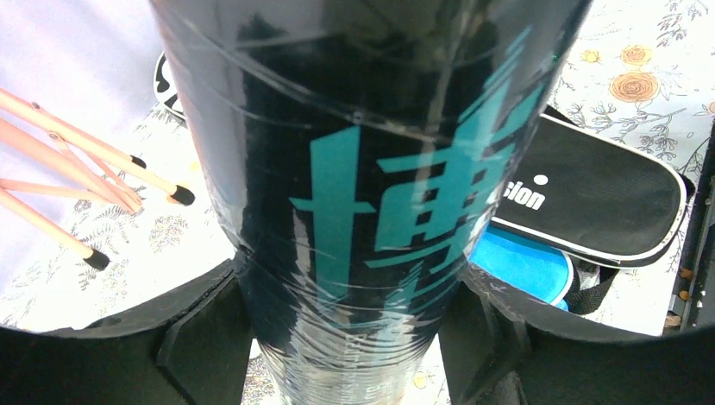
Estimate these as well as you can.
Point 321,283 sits 79 millimetres from the camera.
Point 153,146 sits 558 millimetres from the camera.
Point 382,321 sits 89 millimetres from the camera.
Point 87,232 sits 516 millimetres from the camera.
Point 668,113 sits 329 millimetres from the camera.
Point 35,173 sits 522 millimetres from the camera.
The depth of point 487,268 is 298 millimetres.
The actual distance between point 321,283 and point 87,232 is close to 574 millimetres.
